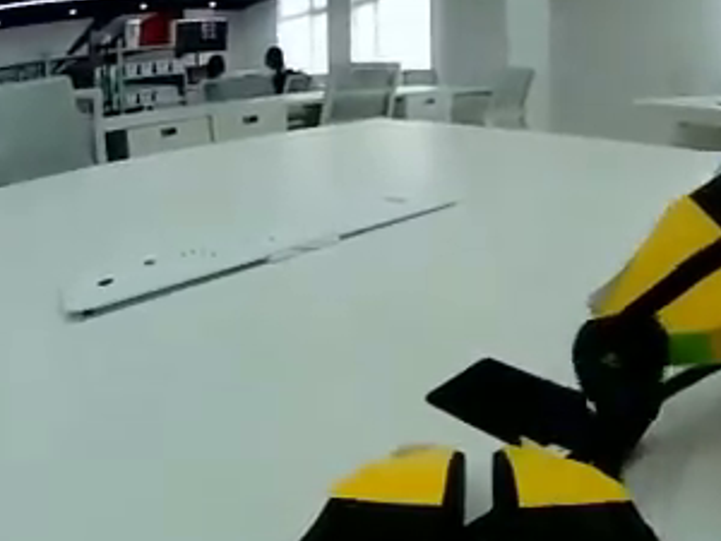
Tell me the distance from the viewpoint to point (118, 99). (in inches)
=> 206.1
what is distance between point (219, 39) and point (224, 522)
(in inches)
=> 222.3
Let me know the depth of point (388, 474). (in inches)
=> 3.7
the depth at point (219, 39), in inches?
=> 195.2
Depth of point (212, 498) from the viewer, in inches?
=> 5.3
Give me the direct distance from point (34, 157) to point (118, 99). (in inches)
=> 207.2
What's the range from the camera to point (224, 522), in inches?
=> 4.9
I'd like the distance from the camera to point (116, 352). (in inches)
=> 8.5
